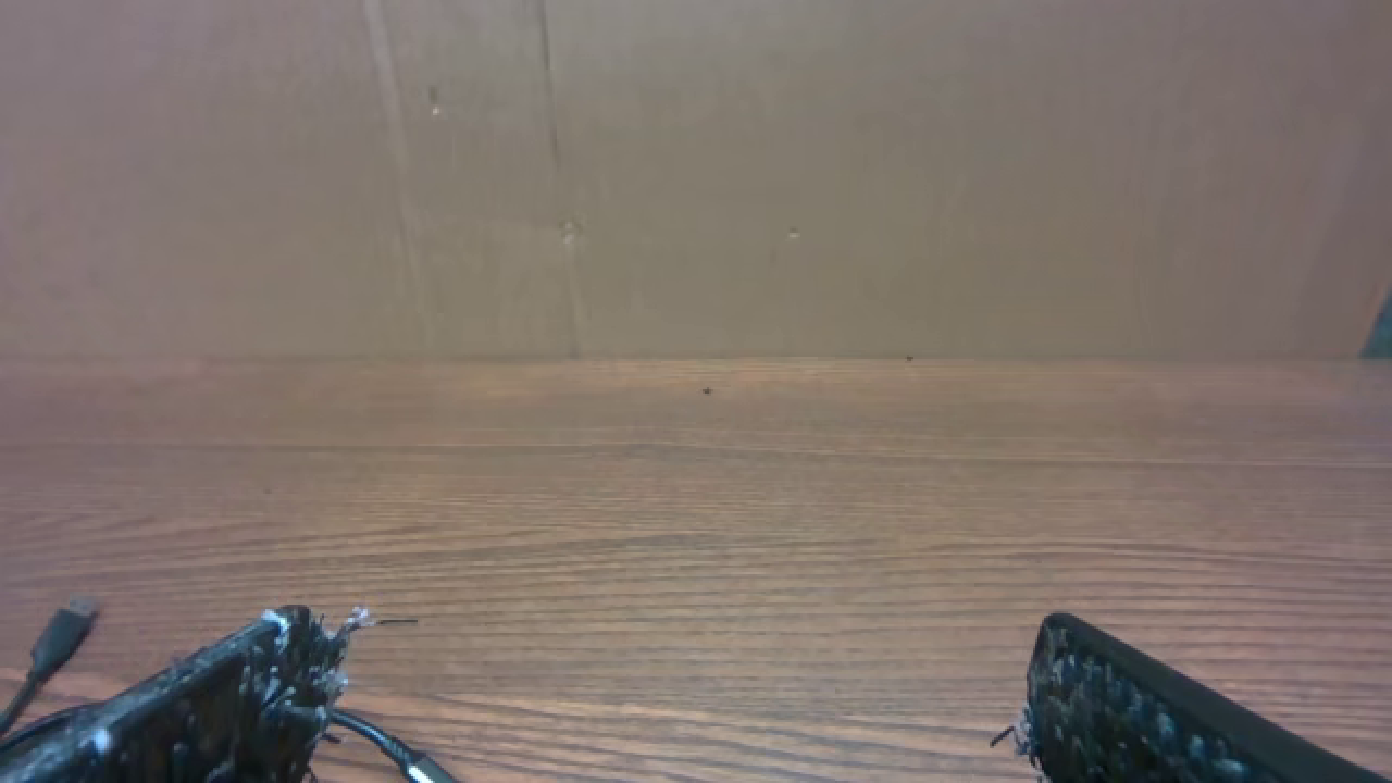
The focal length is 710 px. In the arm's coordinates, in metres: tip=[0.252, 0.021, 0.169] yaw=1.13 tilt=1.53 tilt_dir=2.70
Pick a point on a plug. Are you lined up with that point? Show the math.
Plug: pixel (66, 631)
Spot straight below the gripper: below the picture
Error right in the picture ≈ -0.327 m
Error up in the picture ≈ 0.192 m
Picture right, in the arm's axes = (cos(yaw), sin(yaw)) = (cos(1.13), sin(1.13)) = (0.427, 0.904)
Picture up, in the arm's axes = (-sin(yaw), cos(yaw)) = (-0.904, 0.427)
Move = error right * picture right + error up * picture up = -0.327 * (0.427, 0.904) + 0.192 * (-0.904, 0.427) = (-0.313, -0.214) m
Goal = tip + move = (0.252, 0.021) + (-0.313, -0.214) = (-0.061, -0.193) m
Length of the move = sqrt((-0.313)^2 + (-0.214)^2) = 0.379 m
Lined up (within 0.02 m)? 0.379 >= 0.02, so no
